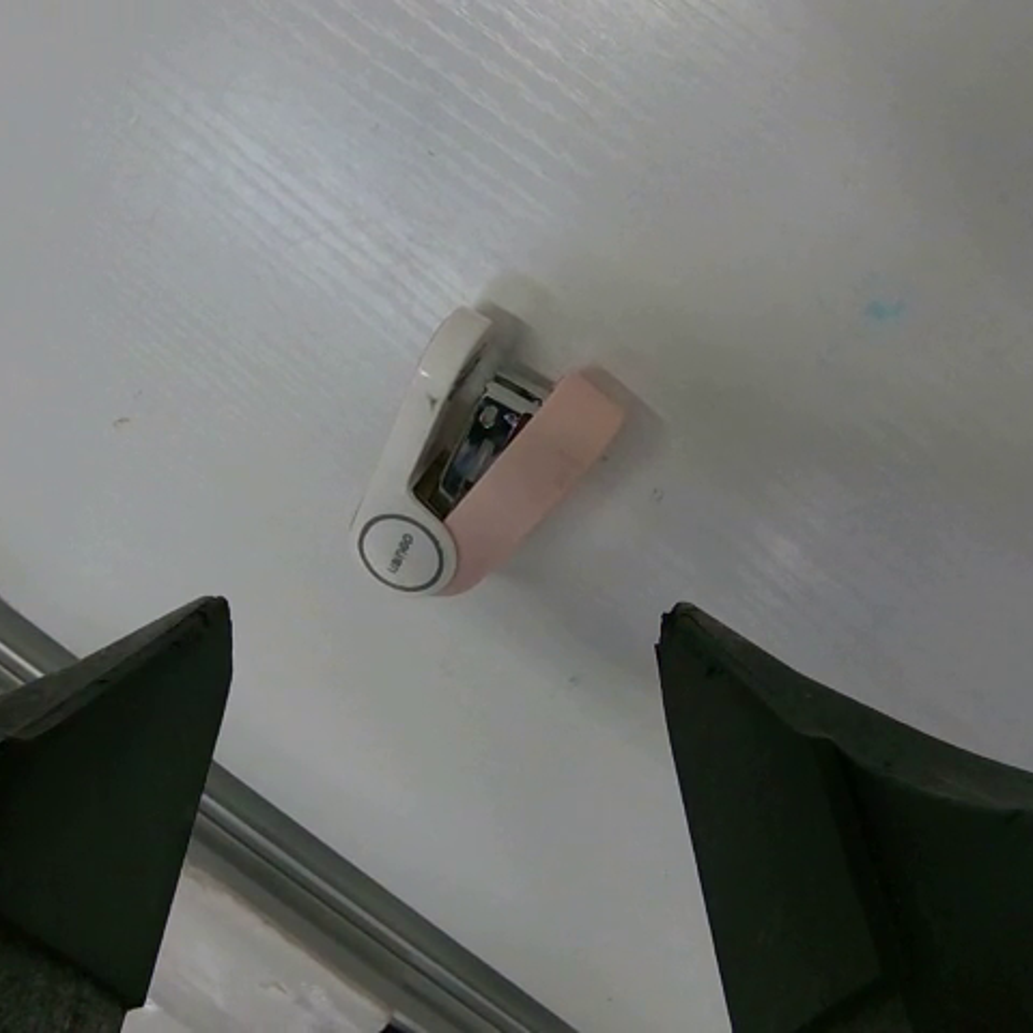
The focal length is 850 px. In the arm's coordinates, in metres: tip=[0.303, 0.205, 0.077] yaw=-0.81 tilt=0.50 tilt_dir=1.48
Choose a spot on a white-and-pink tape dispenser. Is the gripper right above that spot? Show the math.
White-and-pink tape dispenser: pixel (478, 485)
Going straight down, the gripper lands at: (511, 515)
Gap right in the image ≈ -0.008 m
Gap up in the image ≈ 0.006 m
Image right, in the arm's axes = (cos(yaw), sin(yaw)) = (cos(-0.81), sin(-0.81)) = (0.689, -0.724)
Image up, in the arm's axes = (-sin(yaw), cos(yaw)) = (0.724, 0.689)
Move = gap right × image right + gap up × image up = -0.008 × (0.689, -0.724) + 0.006 × (0.724, 0.689) = (-0.001, 0.010) m
Target = tip + move = (0.303, 0.205) + (-0.001, 0.010) = (0.302, 0.215) m
Length of the move = √((-0.001)² + 0.010²) = 0.010 m
Lined up (within 0.02 m)? 0.010 < 0.02, so yes
